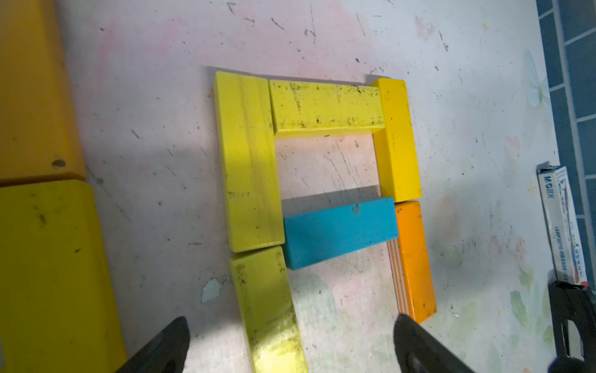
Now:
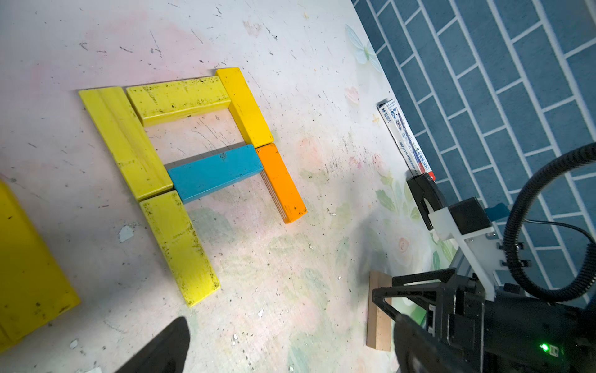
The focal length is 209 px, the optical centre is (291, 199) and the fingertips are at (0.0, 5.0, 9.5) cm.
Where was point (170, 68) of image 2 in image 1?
[321, 61]
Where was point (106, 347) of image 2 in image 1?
out of view
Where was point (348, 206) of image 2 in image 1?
[475, 307]
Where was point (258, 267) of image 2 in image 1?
out of view
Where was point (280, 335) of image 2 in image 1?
out of view
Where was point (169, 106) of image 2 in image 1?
[313, 119]
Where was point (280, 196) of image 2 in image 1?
[409, 284]
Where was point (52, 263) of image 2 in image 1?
[112, 332]
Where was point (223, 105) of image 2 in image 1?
[371, 130]
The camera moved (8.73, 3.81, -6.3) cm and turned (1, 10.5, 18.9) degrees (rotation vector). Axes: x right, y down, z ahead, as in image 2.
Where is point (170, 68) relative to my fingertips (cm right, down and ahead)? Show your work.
In image 1: (321, 61)
Lens distortion: small
Corrected for the turn = (321, 61) rotated by (-1, -10.5, -18.9) degrees = (237, 69)
Parallax in x = 237 - 170 = 67 px
Pixels from centre = 237 - 291 = -54 px
Depth = (focal length * move right - pixels from centre * move ahead) / parallax = (209 * 8.73 - (-54) * (-6.3)) / 67 = (1824.57 - 340.2) / 67 = 1484.37 / 67 = 22.2 cm
Right of the camera ~ -12.8 cm
Down from the camera ~ -13.1 cm
From the fingertips = (right, down, depth) - fingertips = (-12.8, -13.1, 22.2) - (0.0, 5.0, 9.5) = (-12.8, -18.1, 12.7) cm
Would the fingertips close on that exact spot? no
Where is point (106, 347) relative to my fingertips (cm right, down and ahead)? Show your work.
In image 1: out of view, so can't triangulate
Estimated depth ~ 14.8 cm
Right of the camera ~ -13.1 cm
Down from the camera ~ 9.8 cm
From the fingertips = (right, down, depth) - fingertips = (-13.1, 9.8, 14.8) - (0.0, 5.0, 9.5) = (-13.1, 4.8, 5.3) cm
Would the fingertips close on that exact spot? no
